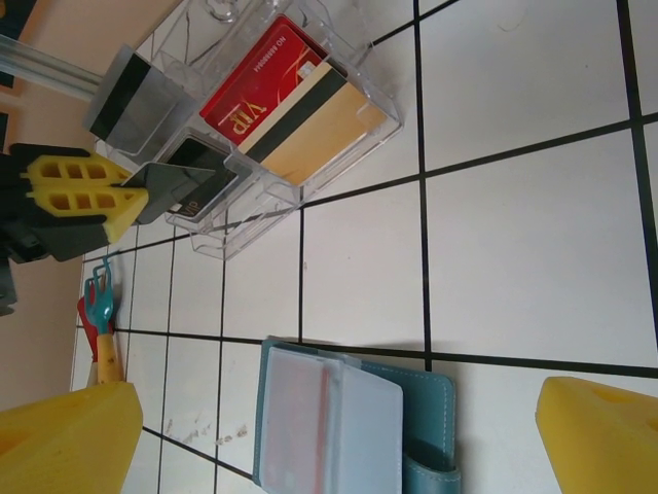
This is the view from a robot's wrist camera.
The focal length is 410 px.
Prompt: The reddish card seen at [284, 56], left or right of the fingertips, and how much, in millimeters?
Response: left by 28 mm

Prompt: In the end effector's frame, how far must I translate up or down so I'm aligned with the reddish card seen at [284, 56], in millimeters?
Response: up by 69 mm

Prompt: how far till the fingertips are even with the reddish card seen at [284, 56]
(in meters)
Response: approx. 0.19 m

